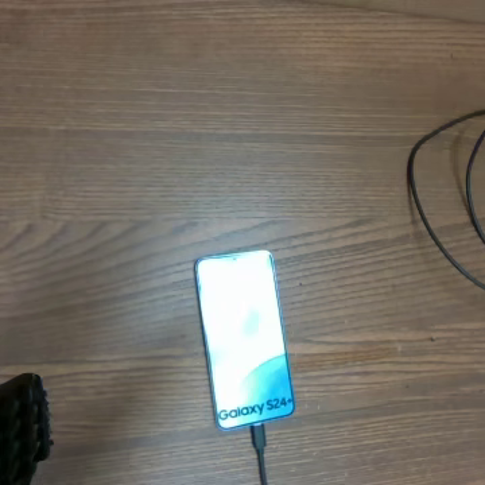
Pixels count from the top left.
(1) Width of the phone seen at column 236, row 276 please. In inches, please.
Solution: Around 2.9 in, I'd say.
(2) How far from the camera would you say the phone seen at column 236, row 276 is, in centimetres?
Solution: The camera is 41.7 cm from the phone seen at column 236, row 276.
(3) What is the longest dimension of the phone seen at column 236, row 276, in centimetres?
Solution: I make the phone seen at column 236, row 276 about 15.8 cm.
